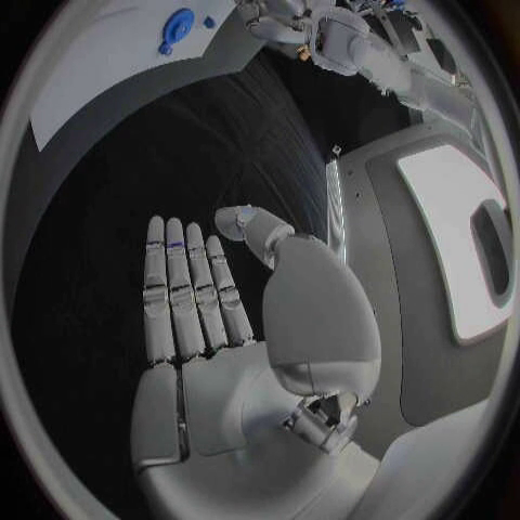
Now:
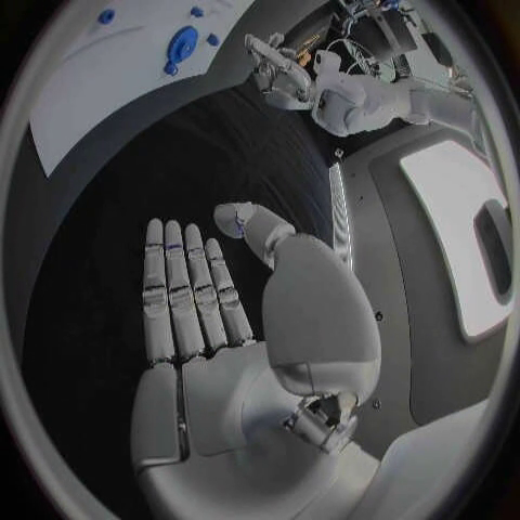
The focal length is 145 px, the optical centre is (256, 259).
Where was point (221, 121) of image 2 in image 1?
[219, 112]
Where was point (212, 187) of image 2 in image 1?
[208, 177]
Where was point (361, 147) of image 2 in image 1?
[359, 146]
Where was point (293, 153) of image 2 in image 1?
[290, 147]
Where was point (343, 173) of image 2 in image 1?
[340, 171]
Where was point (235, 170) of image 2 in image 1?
[231, 161]
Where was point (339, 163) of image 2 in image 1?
[337, 160]
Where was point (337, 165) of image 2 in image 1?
[334, 162]
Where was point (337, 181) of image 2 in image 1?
[334, 178]
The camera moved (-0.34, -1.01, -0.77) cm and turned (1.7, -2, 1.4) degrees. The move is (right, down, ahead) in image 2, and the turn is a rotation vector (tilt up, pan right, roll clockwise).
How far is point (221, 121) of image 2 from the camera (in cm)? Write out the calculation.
In image 1: (219, 112)
Lens distortion: too large to triangulate
Depth by eye ~ 77.9 cm
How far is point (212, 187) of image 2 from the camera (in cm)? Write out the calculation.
In image 1: (208, 177)
Lens distortion: too large to triangulate
Depth by eye ~ 66.7 cm
